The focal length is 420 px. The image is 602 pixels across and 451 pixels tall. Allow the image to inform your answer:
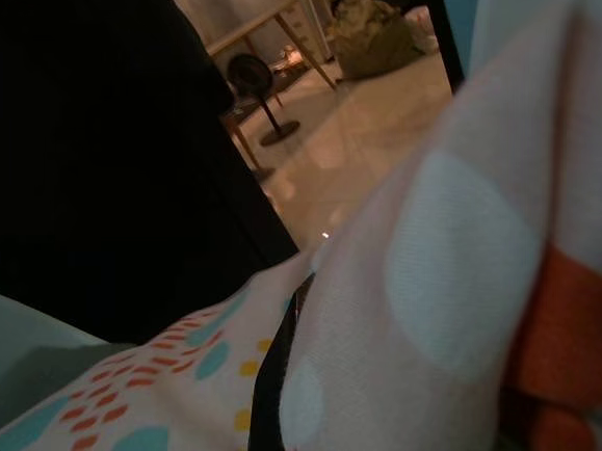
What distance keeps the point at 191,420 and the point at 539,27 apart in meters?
0.105

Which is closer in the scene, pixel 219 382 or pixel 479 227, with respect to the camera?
pixel 479 227

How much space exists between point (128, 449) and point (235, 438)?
29 mm

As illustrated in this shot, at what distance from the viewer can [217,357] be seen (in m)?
0.118

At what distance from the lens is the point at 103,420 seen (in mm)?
119

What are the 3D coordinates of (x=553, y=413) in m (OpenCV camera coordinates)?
(0.035, 0.026, 0.059)

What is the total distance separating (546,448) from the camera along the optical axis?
60mm

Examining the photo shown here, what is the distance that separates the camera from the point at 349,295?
6.1 centimetres

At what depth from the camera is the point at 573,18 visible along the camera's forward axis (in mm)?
62

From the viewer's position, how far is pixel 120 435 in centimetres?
10.7

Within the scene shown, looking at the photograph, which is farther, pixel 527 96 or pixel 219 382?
pixel 219 382

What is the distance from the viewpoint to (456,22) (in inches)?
21.97

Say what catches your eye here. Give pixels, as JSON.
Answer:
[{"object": "cloth", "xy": [436, 297]}]

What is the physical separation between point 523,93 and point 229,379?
0.090 meters

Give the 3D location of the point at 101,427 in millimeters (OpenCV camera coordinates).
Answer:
(-55, 55, 116)

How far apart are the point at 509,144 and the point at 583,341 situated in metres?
0.028

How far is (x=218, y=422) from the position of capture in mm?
97
